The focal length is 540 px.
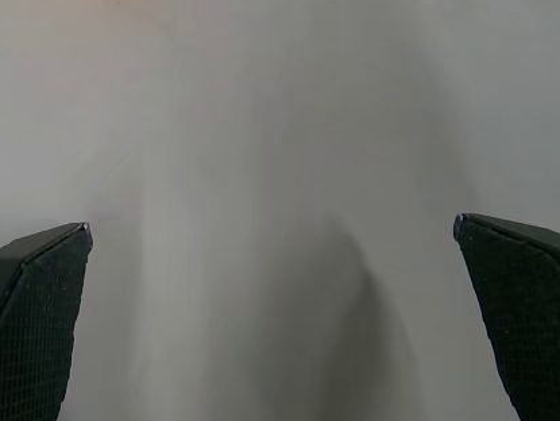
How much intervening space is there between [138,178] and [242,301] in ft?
0.125

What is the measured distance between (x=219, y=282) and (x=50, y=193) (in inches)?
1.69

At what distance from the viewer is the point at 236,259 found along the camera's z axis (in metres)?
0.119

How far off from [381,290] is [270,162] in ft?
0.135

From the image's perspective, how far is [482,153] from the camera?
0.153 m

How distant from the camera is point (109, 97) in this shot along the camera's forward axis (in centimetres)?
13.5

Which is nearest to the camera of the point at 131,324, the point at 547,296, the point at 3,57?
the point at 547,296

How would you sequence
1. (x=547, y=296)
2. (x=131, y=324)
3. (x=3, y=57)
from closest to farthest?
1. (x=547, y=296)
2. (x=131, y=324)
3. (x=3, y=57)

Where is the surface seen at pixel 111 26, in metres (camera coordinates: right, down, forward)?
(-0.049, -0.053, 0.149)

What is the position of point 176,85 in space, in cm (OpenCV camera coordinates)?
(-2.8, -3.4, 14.2)

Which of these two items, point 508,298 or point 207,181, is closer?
point 508,298

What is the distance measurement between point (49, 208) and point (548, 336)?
9.7cm

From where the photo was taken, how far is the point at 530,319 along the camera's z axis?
81mm

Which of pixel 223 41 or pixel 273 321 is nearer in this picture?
pixel 273 321

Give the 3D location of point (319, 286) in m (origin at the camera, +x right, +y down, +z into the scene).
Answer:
(0.008, 0.017, 0.120)

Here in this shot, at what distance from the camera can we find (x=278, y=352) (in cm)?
11.0

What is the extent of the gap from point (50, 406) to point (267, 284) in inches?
2.13

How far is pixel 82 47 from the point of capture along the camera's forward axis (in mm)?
143

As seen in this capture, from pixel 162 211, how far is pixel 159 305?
0.90 inches

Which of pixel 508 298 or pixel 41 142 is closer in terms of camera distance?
pixel 508 298

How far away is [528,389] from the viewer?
3.19 inches

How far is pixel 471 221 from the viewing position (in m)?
0.099

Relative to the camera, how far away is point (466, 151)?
15.2 cm
